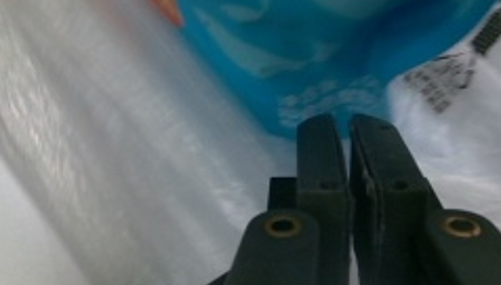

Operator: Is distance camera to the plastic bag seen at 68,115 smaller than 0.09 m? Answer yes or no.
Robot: No.
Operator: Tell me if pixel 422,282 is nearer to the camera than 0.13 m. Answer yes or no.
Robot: Yes.
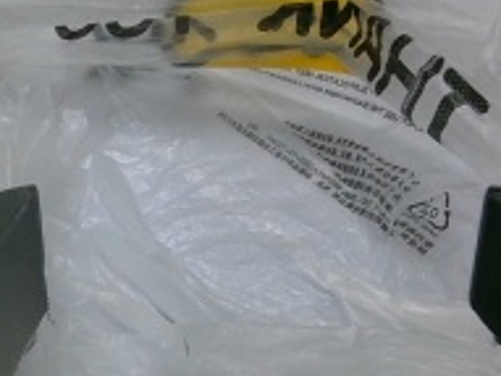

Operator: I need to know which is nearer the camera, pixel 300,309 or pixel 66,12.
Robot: pixel 300,309
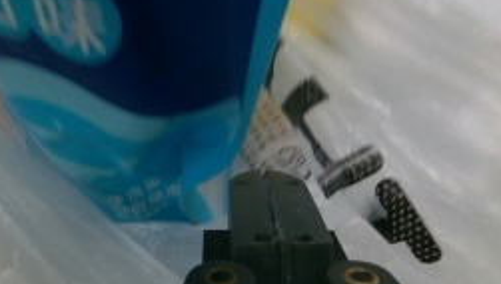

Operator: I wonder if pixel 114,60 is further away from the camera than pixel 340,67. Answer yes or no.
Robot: No.
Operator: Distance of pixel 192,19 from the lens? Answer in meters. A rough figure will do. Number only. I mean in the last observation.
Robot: 0.06
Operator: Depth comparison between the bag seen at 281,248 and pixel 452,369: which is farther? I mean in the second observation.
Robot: bag seen at 281,248
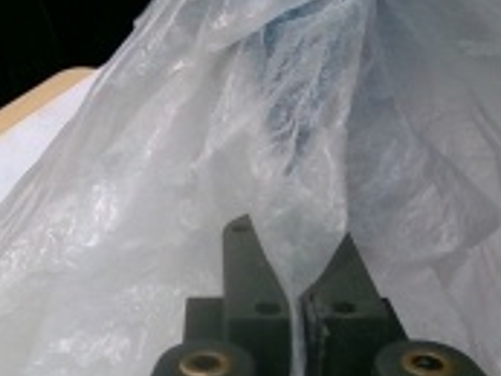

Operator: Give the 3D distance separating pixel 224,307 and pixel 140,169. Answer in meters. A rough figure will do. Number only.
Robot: 0.09
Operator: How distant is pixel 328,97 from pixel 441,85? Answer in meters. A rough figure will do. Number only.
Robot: 0.06
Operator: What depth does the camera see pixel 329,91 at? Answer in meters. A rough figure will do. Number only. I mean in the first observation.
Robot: 0.10
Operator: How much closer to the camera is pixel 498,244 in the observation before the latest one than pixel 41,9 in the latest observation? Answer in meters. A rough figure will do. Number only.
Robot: 1.33
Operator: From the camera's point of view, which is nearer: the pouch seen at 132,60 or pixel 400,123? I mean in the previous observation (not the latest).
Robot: pouch seen at 132,60
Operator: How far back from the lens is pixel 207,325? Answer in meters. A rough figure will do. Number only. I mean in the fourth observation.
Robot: 0.09
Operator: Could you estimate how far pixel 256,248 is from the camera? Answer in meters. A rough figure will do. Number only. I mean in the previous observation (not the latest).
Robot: 0.08
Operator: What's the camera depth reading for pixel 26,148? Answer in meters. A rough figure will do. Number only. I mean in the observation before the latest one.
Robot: 0.17
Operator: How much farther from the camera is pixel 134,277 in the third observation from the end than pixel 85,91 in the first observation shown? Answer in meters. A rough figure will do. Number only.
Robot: 0.03
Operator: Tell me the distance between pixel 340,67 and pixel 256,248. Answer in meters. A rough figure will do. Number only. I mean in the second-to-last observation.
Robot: 0.14
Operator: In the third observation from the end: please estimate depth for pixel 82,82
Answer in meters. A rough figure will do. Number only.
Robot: 0.26
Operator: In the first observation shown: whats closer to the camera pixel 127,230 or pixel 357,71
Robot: pixel 357,71
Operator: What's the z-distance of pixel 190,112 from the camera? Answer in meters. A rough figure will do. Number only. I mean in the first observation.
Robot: 0.16
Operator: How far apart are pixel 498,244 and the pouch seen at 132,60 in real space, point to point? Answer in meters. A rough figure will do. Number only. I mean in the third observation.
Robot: 0.14
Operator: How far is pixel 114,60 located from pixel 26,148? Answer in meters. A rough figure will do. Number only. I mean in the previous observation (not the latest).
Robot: 0.12
